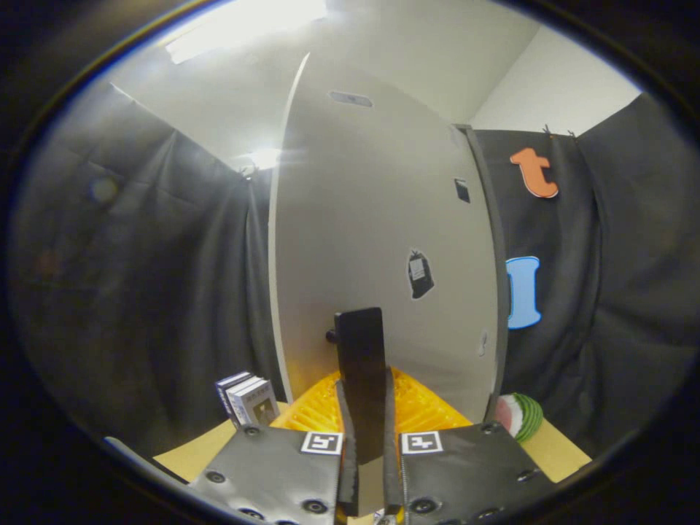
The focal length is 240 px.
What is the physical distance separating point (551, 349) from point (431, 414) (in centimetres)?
99.9

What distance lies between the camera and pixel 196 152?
75.0 centimetres

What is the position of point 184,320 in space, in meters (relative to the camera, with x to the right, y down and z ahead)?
(-0.646, 0.242, 0.735)

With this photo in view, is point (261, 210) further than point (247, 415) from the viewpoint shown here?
Yes

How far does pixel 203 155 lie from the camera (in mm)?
797

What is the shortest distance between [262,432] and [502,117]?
237.3 centimetres

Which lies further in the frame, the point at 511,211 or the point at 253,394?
the point at 511,211

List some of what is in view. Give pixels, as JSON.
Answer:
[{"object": "flat black handle", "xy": [359, 343]}]

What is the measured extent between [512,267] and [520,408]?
58.3 cm

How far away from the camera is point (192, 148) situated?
0.718 meters

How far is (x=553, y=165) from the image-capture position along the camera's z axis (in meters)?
0.666

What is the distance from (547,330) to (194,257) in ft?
4.742

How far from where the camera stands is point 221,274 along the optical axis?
962 mm

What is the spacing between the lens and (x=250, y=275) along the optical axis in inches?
43.98

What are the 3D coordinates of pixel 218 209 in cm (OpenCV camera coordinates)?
(-60.4, -27.8, 94.9)

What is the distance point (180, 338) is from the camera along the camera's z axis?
0.694m

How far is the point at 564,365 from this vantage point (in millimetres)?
600
